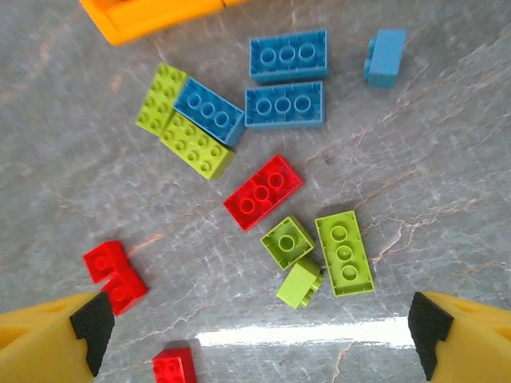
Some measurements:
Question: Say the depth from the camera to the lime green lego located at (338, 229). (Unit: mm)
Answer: 252

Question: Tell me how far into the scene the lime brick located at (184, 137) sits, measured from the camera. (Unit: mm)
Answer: 282

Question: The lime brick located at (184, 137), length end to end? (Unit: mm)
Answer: 67

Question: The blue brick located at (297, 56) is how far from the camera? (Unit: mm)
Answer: 254

